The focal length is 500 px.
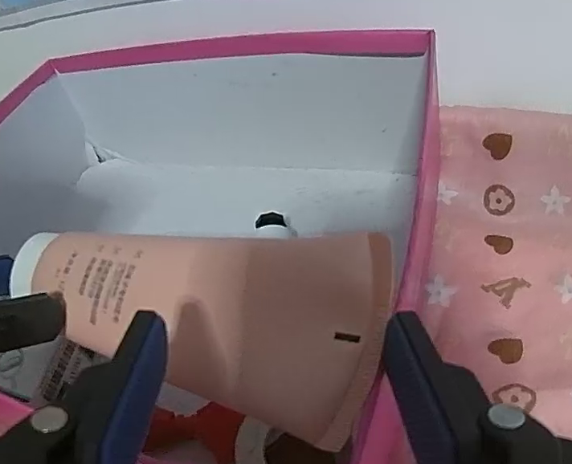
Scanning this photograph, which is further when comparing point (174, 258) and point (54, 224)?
point (54, 224)

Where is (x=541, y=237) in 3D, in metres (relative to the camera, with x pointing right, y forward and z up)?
(0.157, 0.275, -0.005)

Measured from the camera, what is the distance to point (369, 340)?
0.389 feet

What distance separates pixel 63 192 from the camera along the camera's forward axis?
37.5 centimetres

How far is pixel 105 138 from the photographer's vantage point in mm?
383

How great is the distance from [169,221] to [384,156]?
0.497 feet

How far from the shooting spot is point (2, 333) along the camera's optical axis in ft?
0.48

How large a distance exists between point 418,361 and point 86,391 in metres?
0.06

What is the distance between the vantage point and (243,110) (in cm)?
32.0

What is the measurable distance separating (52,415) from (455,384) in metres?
0.07

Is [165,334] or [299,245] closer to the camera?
[165,334]

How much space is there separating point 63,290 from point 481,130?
0.803 feet

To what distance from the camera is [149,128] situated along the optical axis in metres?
0.36

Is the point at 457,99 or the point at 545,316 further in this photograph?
the point at 457,99

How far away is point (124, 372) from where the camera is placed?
8.8 cm

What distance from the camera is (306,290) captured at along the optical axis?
0.411 feet

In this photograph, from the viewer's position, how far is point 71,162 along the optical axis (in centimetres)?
37.9

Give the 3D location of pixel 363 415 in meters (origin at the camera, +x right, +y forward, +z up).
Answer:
(0.019, 0.112, -0.044)

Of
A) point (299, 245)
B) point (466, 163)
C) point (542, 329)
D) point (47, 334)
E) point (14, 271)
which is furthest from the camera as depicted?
point (466, 163)

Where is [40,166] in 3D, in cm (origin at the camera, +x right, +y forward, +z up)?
(-19.0, 34.7, 4.9)

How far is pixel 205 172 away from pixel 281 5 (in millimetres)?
135

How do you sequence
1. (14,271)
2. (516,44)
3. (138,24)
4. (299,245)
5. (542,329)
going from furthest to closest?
(138,24) → (516,44) → (542,329) → (14,271) → (299,245)

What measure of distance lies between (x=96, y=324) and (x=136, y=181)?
231 mm
